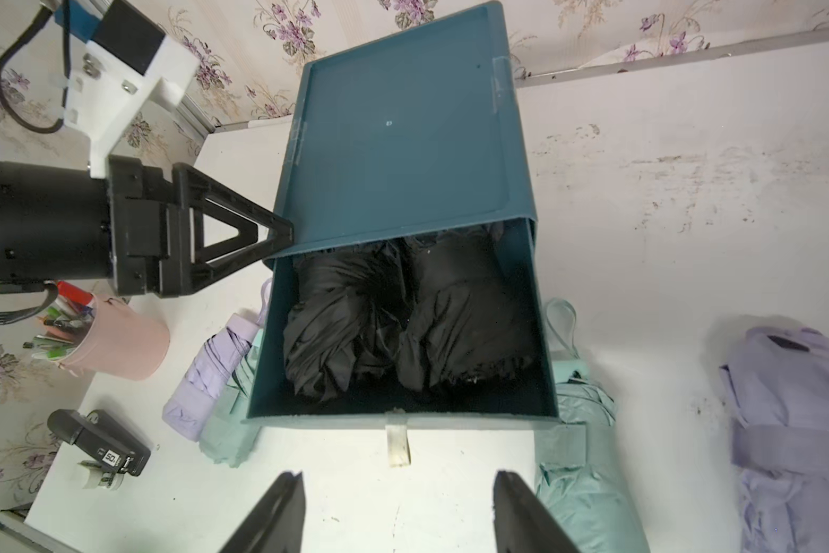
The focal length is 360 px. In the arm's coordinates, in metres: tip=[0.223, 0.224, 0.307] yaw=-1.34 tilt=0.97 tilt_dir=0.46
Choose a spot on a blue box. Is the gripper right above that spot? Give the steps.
Blue box: pixel (406, 144)
Going straight down, the gripper lands at: (489, 487)
Error right in the picture ≈ -0.014 m
Error up in the picture ≈ 0.204 m
Picture right, in the arm's axes = (cos(yaw), sin(yaw)) = (cos(-1.34), sin(-1.34)) = (0.229, -0.973)
Picture up, in the arm's axes = (-sin(yaw), cos(yaw)) = (0.973, 0.229)
Move = error right · picture right + error up · picture up = -0.014 · (0.229, -0.973) + 0.204 · (0.973, 0.229) = (0.195, 0.060) m
Target = tip + move = (0.223, 0.224) + (0.195, 0.060) = (0.418, 0.284) m
Distance to move = √(0.195² + 0.060²) = 0.204 m
Lined up (within 0.02 m)? 0.204 ≥ 0.02, so no
